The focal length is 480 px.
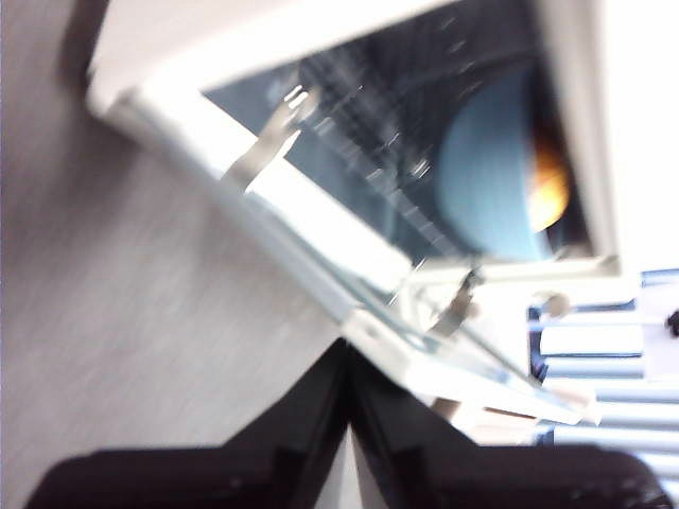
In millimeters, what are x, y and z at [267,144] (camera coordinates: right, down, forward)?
(-32, -45, 195)

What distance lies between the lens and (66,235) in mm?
205

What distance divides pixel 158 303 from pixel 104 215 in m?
0.050

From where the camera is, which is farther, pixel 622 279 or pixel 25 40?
pixel 622 279

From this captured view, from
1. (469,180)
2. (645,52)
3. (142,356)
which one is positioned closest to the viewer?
(645,52)

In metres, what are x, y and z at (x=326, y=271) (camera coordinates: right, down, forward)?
(-0.006, 0.005, 0.129)

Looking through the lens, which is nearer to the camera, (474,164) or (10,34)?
(10,34)

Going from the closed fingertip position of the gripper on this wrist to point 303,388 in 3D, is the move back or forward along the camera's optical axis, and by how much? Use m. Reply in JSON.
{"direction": "back", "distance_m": 0.023}

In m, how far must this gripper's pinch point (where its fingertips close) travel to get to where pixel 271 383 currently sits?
0.199

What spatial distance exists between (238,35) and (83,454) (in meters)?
0.177

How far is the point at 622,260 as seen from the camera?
0.305m

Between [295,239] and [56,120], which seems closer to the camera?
[295,239]

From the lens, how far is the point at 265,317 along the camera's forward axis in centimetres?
31.0

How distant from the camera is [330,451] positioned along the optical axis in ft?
0.313

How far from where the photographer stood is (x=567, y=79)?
16.7cm

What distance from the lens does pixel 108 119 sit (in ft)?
0.746

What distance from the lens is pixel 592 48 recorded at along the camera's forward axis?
0.497 feet

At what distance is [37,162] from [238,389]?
15.7cm

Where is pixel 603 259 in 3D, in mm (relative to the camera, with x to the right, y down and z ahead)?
(169, 3, 320)

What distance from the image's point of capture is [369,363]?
112 mm

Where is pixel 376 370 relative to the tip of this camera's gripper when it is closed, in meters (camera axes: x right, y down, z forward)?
(0.005, -0.004, -0.016)

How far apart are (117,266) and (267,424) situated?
0.168 m

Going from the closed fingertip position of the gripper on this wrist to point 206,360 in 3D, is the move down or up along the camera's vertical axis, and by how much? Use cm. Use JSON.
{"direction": "down", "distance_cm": 2.8}

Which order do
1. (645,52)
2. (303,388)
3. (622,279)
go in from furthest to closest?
1. (622,279)
2. (645,52)
3. (303,388)

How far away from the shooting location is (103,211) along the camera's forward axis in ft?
0.725

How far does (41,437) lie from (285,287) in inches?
6.69

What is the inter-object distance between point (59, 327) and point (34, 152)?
0.237 ft
